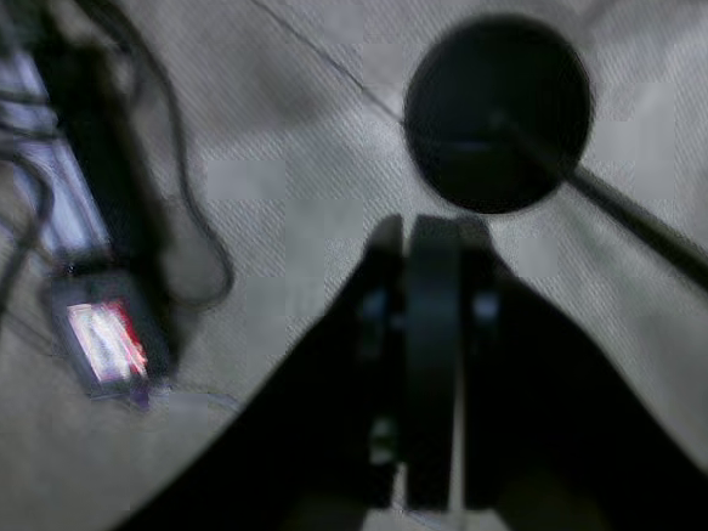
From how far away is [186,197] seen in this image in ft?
1.256

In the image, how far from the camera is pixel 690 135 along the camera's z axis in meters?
0.345

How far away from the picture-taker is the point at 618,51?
33.3 centimetres

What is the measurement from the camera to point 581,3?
1.072 feet

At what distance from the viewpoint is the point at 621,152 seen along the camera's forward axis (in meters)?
0.350

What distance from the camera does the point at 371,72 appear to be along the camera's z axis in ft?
1.149

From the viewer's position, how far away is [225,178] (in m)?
0.378

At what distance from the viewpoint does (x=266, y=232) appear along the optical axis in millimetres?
391

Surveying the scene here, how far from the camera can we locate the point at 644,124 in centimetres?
34.4
